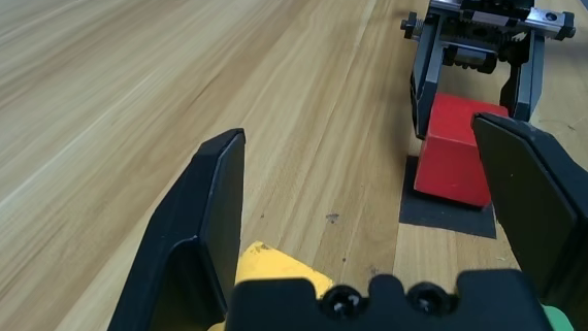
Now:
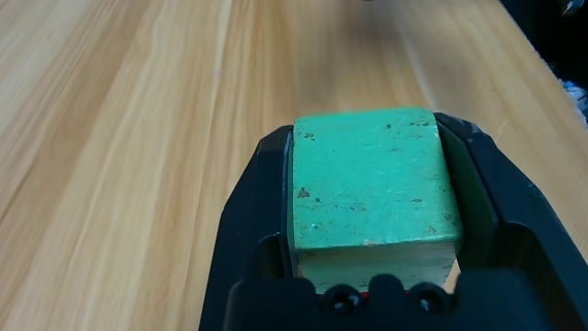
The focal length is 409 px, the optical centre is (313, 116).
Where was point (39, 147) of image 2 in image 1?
[225, 64]
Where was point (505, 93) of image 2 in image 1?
out of view
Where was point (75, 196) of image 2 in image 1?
[247, 92]
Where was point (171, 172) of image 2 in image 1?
[315, 92]
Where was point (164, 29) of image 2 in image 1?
[319, 16]
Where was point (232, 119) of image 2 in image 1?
[364, 72]
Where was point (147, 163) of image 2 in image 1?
[298, 84]
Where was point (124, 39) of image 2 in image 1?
[289, 17]
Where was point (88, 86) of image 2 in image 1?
[261, 38]
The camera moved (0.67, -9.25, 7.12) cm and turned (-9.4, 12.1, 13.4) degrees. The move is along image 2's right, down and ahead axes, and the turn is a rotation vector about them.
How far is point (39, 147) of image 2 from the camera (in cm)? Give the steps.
In image 1: (225, 64)
Lens distortion: small
With the camera's turn undone = (225, 64) rotated by (9.4, -12.1, -13.4) degrees = (105, 23)
Disparity in y = 23 - 147 = -124 px
Pixels from centre = 23 - 116 = -93 px
Depth = (focal length · move down - pixels from centre · move ahead) / disparity = (409 · (-9.25) - (-93) · 7.12) / (-124) = (-3783.25 - (-662.16)) / (-124) = -3121.09 / (-124) = 25.2 cm
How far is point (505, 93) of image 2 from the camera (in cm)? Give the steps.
In image 1: out of view, so can't triangulate
Depth ≈ 25.8 cm
